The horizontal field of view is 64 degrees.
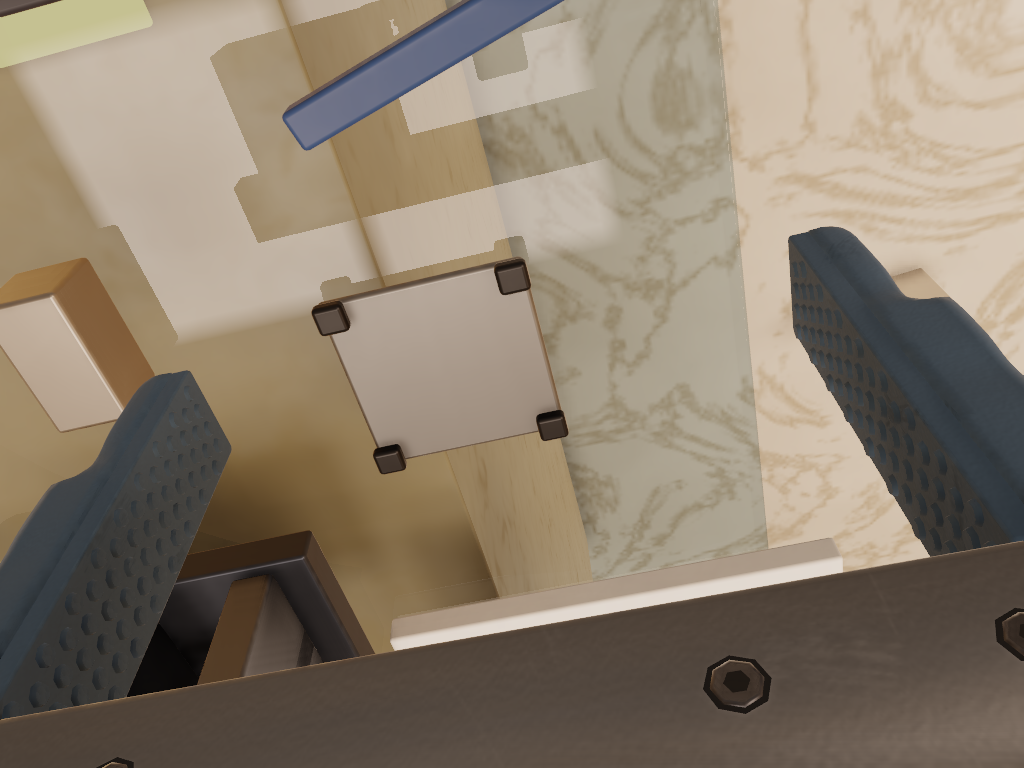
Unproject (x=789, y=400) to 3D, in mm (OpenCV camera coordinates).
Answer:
(446, 27, 1325)

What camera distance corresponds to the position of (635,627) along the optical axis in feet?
0.22

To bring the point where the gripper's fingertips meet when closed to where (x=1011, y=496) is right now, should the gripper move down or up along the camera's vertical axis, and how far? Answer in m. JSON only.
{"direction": "down", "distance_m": 0.018}

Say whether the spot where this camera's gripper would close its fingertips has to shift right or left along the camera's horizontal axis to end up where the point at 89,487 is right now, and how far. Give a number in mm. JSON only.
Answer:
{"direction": "left", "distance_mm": 61}

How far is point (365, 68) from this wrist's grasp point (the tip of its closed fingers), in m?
0.14

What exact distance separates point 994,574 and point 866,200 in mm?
1198

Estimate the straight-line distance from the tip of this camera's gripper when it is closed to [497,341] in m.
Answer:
0.17

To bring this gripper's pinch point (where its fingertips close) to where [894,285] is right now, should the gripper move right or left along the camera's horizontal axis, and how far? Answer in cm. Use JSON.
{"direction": "right", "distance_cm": 6.1}

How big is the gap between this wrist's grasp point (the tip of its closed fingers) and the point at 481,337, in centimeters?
16.5

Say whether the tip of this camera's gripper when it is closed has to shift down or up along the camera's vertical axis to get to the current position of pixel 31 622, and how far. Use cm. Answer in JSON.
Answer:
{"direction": "down", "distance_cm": 3.7}

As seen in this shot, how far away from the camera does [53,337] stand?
28.7 centimetres

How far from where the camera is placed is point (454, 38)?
0.831 ft

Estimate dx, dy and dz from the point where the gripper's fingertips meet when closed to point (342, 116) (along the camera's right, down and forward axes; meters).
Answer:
(-0.050, -0.080, 0.111)

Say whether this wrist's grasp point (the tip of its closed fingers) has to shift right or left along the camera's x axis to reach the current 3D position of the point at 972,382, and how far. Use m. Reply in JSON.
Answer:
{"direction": "right", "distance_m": 0.060}

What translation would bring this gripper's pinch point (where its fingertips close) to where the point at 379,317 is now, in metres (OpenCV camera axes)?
(-0.046, -0.019, 0.158)

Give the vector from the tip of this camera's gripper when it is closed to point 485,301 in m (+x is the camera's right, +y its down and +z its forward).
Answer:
(-0.006, -0.025, 0.156)

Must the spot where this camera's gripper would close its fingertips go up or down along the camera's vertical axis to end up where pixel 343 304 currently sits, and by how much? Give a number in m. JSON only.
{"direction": "up", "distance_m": 0.023}

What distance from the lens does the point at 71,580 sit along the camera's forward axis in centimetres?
11.2

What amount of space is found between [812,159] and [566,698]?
1.16m

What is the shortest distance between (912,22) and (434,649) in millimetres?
1163
